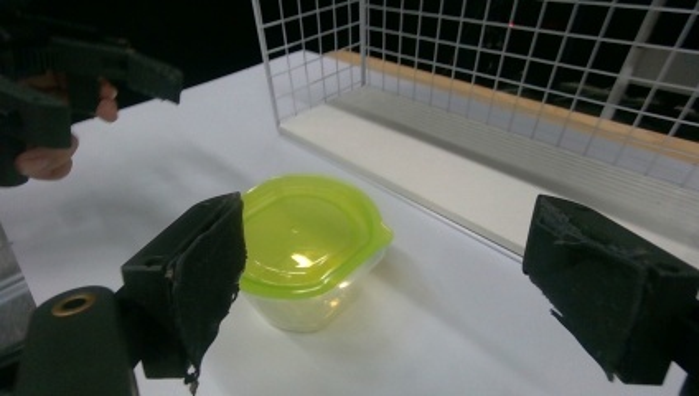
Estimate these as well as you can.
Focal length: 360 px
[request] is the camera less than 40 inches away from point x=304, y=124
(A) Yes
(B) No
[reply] (A)
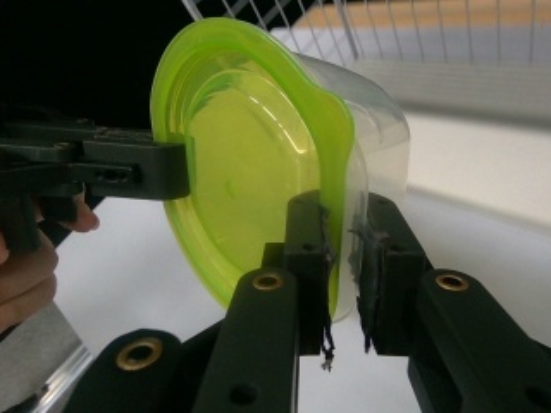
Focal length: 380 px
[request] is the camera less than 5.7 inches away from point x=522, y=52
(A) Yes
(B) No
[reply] (B)
